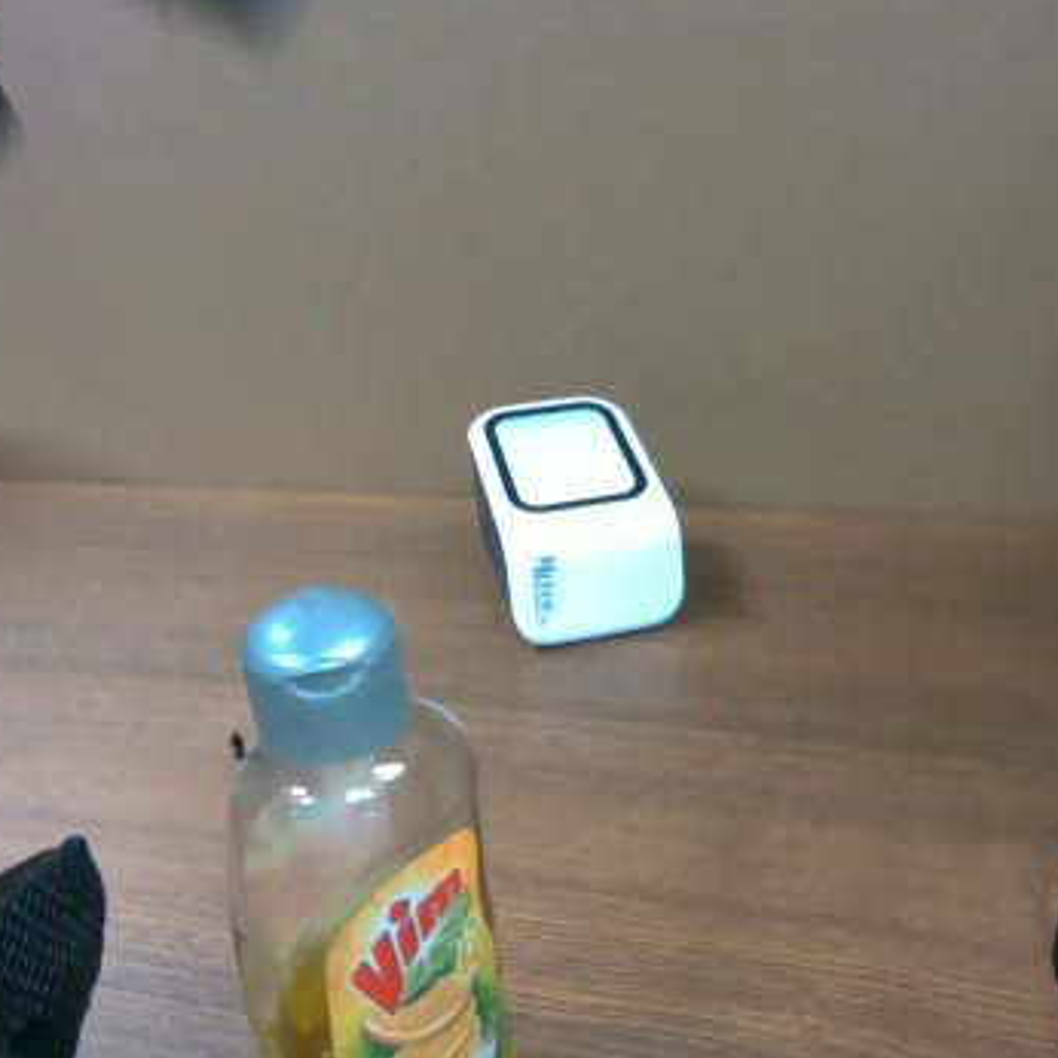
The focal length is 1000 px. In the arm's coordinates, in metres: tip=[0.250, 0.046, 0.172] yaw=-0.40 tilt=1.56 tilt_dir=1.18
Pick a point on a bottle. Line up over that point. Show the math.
Bottle: at (350, 863)
Spot straight below the gripper: below the image
Gap right in the image ≈ -0.050 m
Gap up in the image ≈ 0.081 m
Image right, in the arm's axes = (cos(yaw), sin(yaw)) = (cos(-0.40), sin(-0.40)) = (0.921, -0.389)
Image up, in the arm's axes = (-sin(yaw), cos(yaw)) = (0.389, 0.921)
Move = gap right * image right + gap up * image up = -0.050 * (0.921, -0.389) + 0.081 * (0.389, 0.921) = (-0.015, 0.094) m
New position = tip + move = (0.250, 0.046) + (-0.015, 0.094) = (0.235, 0.140) m
Length of the move = sqrt((-0.015)^2 + 0.094^2) = 0.095 m
Lined up already (within 0.02 m)? 0.095 >= 0.02, so no
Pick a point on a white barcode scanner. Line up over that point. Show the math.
White barcode scanner: at (579, 518)
Spot straight below the gripper: below the image
Gap right in the image ≈ -0.009 m
Gap up in the image ≈ 0.368 m
Image right, in the arm's axes = (cos(yaw), sin(yaw)) = (cos(-0.40), sin(-0.40)) = (0.921, -0.389)
Image up, in the arm's axes = (-sin(yaw), cos(yaw)) = (0.389, 0.921)
Move = gap right * image right + gap up * image up = -0.009 * (0.921, -0.389) + 0.368 * (0.389, 0.921) = (0.135, 0.342) m
New position = tip + move = (0.250, 0.046) + (0.135, 0.342) = (0.385, 0.388) m
Length of the move = sqrt(0.135^2 + 0.342^2) = 0.368 m
Lined up already (within 0.02 m)? 0.368 >= 0.02, so no
